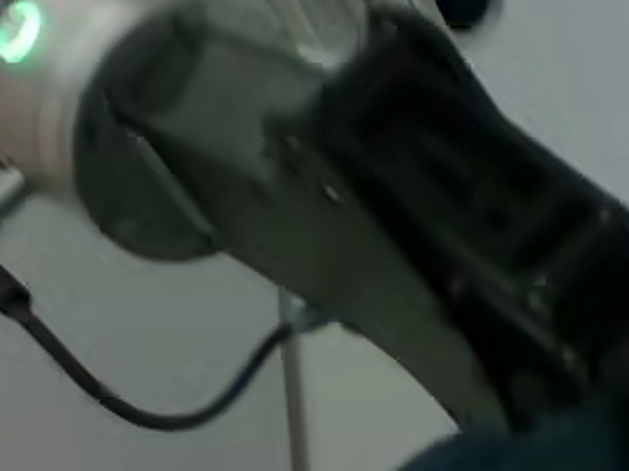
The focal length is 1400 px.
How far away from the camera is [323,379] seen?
1.35 meters

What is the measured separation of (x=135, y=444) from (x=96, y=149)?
1.15 metres

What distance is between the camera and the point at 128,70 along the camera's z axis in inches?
12.04

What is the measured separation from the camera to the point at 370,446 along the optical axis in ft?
4.13

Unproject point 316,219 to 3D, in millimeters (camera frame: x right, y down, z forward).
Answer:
(0, -3, 264)

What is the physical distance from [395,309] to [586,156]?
535mm

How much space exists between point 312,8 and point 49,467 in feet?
3.67

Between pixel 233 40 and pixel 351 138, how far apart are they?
0.233 feet

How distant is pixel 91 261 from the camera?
1.36 m

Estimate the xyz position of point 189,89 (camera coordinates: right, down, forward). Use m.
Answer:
(-0.026, -0.031, 0.300)

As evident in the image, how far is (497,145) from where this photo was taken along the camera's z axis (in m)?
0.24

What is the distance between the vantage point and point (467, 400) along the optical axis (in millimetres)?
264

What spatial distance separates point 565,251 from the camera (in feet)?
0.74

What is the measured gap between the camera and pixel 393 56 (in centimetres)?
24.2

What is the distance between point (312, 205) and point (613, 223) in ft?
0.20

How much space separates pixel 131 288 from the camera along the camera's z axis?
54.09 inches

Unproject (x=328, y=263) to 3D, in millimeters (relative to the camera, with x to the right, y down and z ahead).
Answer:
(3, 5, 273)
